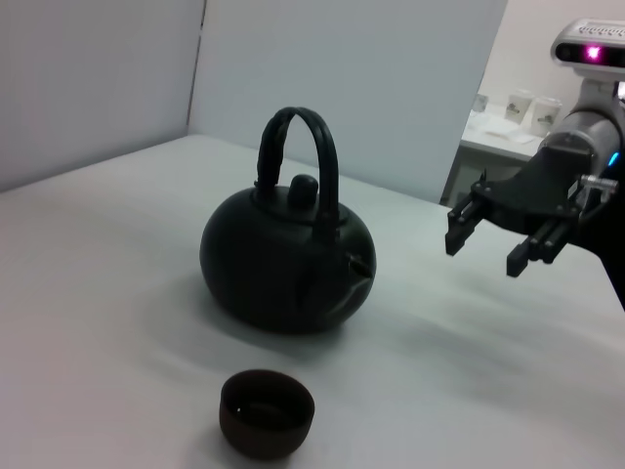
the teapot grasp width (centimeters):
12
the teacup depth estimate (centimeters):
35
